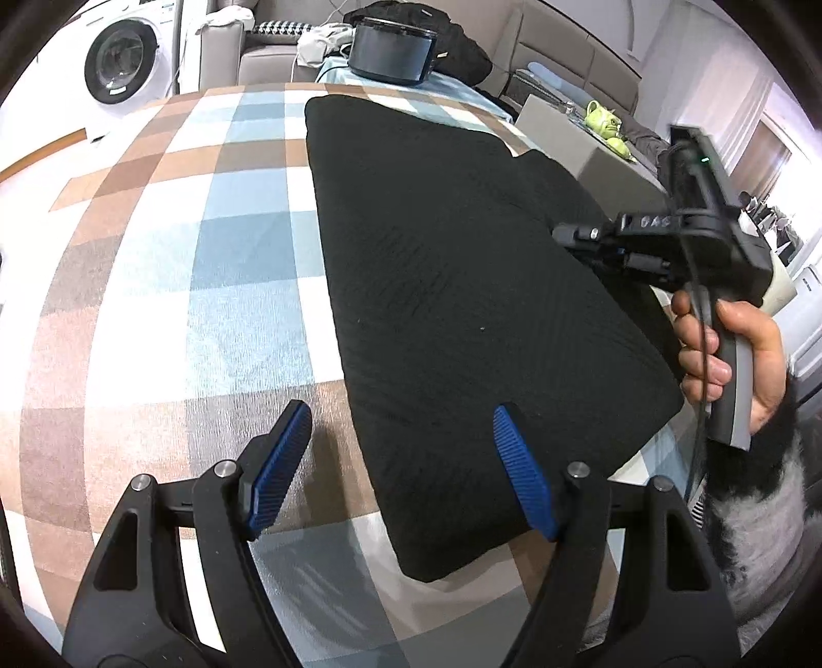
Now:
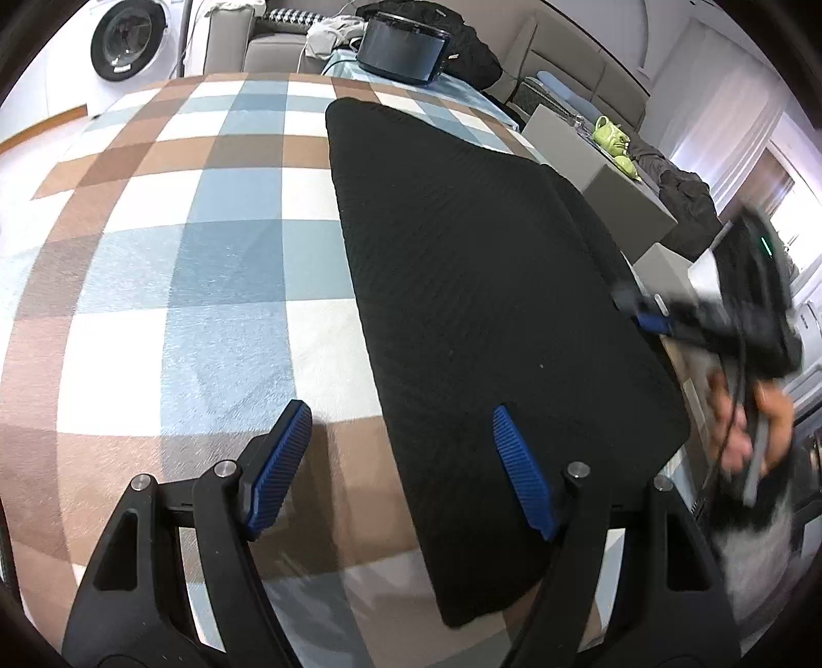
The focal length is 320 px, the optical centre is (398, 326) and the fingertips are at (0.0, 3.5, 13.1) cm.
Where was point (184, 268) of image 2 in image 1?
[203, 257]
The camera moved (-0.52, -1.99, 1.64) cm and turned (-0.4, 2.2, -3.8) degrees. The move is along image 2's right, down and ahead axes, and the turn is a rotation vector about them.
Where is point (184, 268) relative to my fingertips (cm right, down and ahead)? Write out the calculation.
Same point in image 1: (203, 257)
Lens distortion: too large to triangulate
Estimated depth ≈ 14.6 cm
Right of the camera ≈ -11.9 cm
Down from the camera ≈ -3.2 cm
From the fingertips = (right, down, depth) - fingertips = (-11.9, -3.2, 14.6) - (0.0, 3.5, 13.1) = (-11.9, -6.7, 1.5) cm
Between the fingers? no
